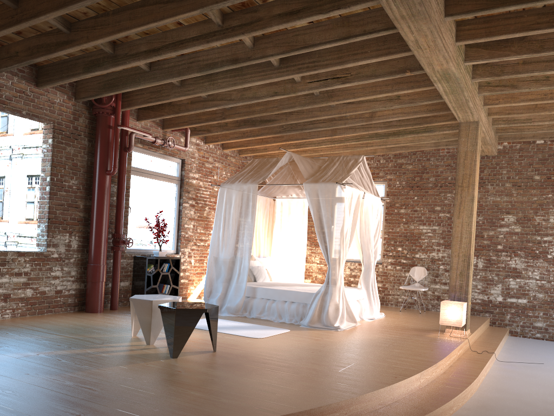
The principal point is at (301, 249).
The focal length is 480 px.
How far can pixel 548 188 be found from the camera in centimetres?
881

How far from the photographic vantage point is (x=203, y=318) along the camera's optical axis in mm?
7197

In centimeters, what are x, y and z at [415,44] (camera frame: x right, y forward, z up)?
(107, 450, 193)

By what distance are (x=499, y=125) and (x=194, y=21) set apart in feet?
17.7

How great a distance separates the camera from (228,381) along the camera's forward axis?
13.1 ft

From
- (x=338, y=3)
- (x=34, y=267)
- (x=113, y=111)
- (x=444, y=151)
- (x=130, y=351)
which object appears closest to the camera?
(x=338, y=3)

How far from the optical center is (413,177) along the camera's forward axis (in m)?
9.99

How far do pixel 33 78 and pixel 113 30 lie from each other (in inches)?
86.9

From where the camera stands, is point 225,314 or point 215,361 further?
point 225,314

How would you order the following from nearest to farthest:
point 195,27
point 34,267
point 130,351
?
point 130,351 → point 195,27 → point 34,267

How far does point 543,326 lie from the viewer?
8.80 m

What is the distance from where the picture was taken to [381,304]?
10.2 metres

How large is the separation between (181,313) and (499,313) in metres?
6.73

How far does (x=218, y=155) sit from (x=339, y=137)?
2.53 metres

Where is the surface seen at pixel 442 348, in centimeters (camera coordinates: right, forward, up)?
(176, 591, -123)

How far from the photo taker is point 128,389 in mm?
3617

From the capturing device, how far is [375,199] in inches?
321

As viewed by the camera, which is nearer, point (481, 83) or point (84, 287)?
point (481, 83)

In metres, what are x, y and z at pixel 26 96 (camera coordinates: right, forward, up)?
(-3.63, 6.30, 2.02)

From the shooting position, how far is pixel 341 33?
5.00 meters

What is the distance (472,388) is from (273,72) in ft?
14.5

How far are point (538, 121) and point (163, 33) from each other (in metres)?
5.97
